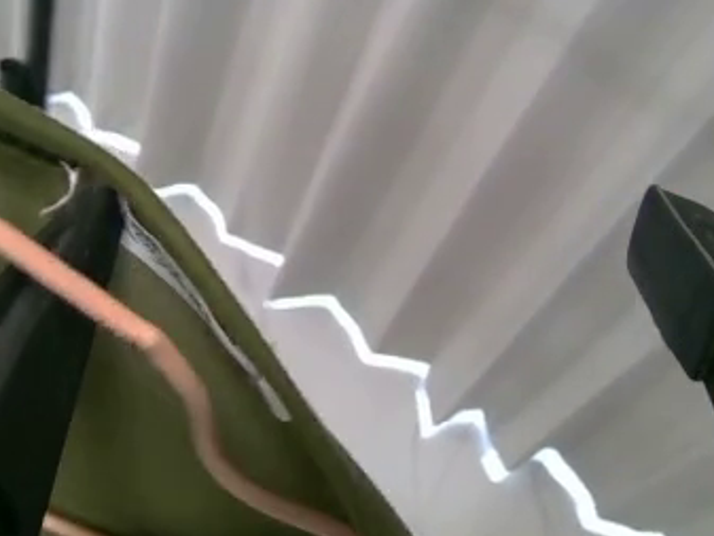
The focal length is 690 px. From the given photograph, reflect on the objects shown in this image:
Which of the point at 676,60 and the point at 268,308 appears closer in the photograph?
the point at 676,60

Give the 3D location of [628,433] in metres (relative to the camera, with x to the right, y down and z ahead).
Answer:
(0.496, 0.301, 1.289)

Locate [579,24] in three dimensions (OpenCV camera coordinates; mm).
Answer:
(306, -336, 934)

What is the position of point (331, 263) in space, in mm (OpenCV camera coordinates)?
(-52, -10, 1423)

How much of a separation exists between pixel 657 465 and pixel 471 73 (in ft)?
2.611

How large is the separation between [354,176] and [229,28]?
14.24 inches

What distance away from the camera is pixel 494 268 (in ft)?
4.050

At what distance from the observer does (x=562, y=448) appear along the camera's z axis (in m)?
1.398

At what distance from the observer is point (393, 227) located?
130.5cm

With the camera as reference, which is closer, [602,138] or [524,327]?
[602,138]

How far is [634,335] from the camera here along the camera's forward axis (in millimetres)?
1155

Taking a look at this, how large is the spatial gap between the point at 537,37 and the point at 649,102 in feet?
0.589

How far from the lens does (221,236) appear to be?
152.0 centimetres

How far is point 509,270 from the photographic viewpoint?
4.009 feet

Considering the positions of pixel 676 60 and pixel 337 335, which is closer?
pixel 676 60

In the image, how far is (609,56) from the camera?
3.078ft

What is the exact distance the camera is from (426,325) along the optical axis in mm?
1385

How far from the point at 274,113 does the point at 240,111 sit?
3.51 inches

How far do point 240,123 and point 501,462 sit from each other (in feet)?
2.847

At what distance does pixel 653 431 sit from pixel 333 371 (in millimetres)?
602

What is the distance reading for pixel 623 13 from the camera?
0.898 metres
